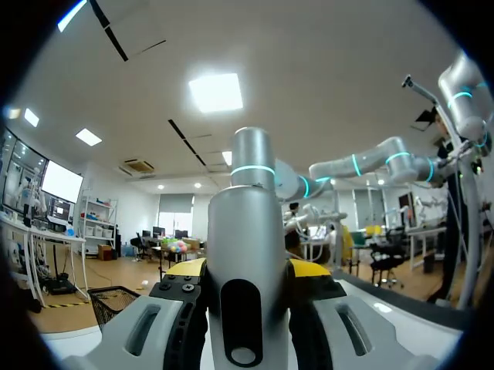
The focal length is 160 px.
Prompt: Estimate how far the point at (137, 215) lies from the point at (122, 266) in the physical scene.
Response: 2.36 m

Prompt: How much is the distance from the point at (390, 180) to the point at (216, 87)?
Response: 5.54 m

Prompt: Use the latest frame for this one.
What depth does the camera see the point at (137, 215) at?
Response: 4.59 m

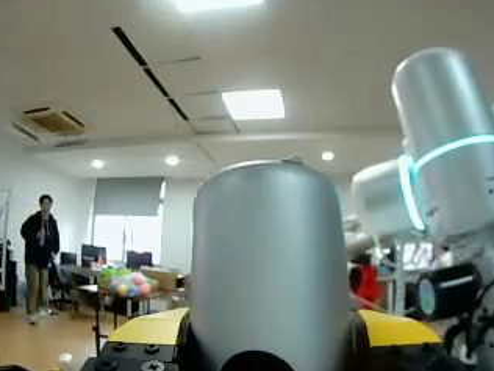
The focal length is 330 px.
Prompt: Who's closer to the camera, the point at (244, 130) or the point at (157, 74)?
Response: the point at (157, 74)

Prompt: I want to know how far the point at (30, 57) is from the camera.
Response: 2.44 m

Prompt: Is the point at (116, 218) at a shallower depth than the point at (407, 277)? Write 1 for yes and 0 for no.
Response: 0

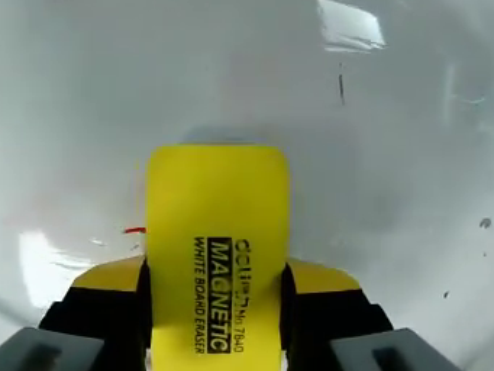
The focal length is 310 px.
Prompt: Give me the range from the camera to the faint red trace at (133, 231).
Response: 0.13 m

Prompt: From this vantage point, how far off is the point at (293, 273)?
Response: 0.10 m

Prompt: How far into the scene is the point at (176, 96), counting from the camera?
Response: 0.13 m

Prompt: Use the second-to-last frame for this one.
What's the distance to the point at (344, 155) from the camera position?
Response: 4.68 m

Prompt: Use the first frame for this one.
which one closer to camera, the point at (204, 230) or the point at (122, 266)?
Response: the point at (122, 266)

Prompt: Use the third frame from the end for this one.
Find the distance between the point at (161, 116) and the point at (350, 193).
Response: 5.68 m

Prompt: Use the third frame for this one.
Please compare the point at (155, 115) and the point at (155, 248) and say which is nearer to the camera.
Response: the point at (155, 248)

